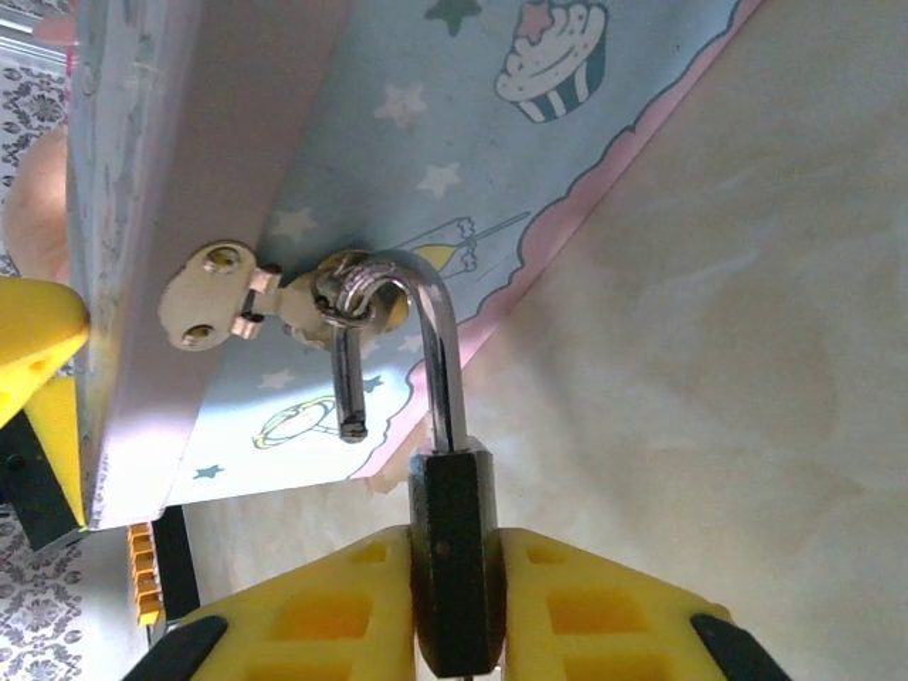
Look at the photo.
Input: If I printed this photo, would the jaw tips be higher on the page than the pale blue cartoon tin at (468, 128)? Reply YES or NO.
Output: NO
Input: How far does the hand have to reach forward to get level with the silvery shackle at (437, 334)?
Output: around 0.7 centimetres
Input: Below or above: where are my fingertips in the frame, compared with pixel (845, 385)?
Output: below
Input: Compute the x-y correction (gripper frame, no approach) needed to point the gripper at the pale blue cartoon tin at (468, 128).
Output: right 0.2 centimetres and up 6.6 centimetres
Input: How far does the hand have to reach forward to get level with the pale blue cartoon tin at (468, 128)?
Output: around 1.6 centimetres
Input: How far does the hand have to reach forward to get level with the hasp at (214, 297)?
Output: around 0.8 centimetres
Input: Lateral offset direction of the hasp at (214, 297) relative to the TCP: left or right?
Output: left
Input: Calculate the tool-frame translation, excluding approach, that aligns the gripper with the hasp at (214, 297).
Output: left 3.6 centimetres and up 4.3 centimetres
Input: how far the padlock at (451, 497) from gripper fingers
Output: around 2.1 centimetres
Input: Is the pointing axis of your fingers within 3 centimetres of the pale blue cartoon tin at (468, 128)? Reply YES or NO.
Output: NO
